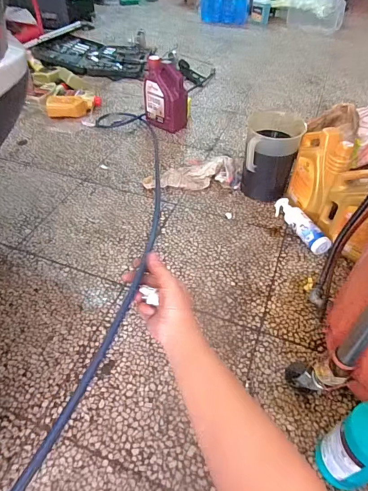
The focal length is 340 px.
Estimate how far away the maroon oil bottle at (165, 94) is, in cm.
152.5
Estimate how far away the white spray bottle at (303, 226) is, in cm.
112.2
